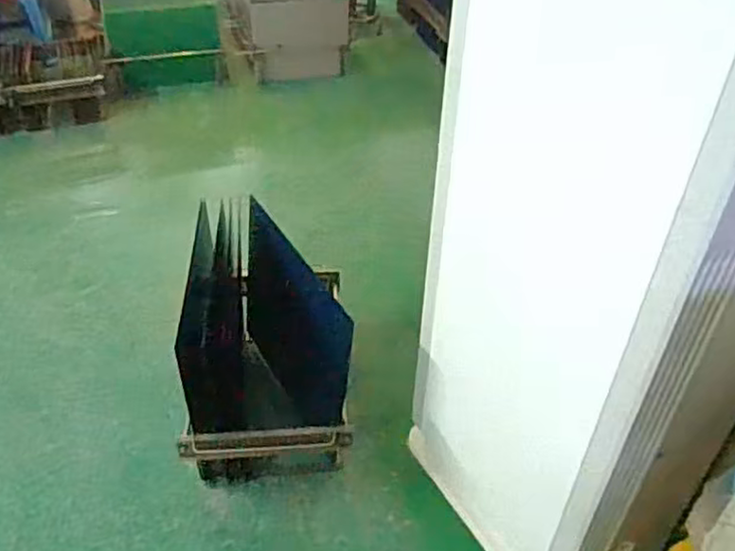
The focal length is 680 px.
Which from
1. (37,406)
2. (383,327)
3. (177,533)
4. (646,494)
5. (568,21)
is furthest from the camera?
(383,327)

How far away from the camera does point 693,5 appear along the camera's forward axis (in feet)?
2.560

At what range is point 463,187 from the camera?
128.6 cm

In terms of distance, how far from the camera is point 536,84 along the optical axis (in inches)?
40.93

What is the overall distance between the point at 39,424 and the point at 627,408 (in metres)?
1.597

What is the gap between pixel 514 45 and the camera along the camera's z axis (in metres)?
1.048

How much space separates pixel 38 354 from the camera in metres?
2.137

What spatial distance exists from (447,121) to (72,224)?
6.044ft

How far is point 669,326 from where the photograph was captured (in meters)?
0.970

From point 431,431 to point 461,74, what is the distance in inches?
37.56

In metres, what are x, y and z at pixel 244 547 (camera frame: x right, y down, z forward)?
(-0.294, 0.653, 1.622)

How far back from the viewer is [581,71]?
96.5cm

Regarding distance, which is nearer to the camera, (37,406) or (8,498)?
(8,498)

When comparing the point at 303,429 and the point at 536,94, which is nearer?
the point at 536,94

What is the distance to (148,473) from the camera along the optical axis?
1.808m

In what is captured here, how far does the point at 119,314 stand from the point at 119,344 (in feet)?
0.416

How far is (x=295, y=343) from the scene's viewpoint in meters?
1.715

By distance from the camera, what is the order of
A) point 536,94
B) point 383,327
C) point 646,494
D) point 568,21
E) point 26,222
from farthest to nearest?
point 26,222 > point 383,327 > point 646,494 > point 536,94 > point 568,21

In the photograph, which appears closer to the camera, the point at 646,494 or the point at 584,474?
the point at 584,474

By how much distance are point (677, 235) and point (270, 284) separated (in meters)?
1.066

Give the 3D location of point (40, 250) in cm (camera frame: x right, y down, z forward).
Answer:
(-118.8, -9.1, 244.5)

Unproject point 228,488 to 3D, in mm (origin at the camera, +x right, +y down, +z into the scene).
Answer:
(-360, 554, 1755)

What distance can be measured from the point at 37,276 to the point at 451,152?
1.705m
